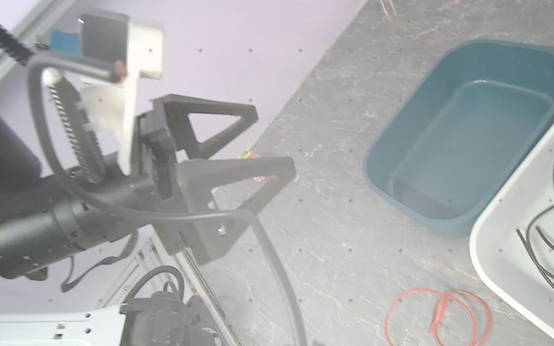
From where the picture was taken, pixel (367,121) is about 57.9 cm away.
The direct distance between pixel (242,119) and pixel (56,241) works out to 16.8 cm.
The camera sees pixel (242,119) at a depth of 32.8 cm.
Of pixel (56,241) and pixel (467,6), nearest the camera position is pixel (56,241).
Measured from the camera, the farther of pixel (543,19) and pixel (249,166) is pixel (543,19).
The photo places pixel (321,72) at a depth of 72.7 cm.
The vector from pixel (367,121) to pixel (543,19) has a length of 28.7 cm.
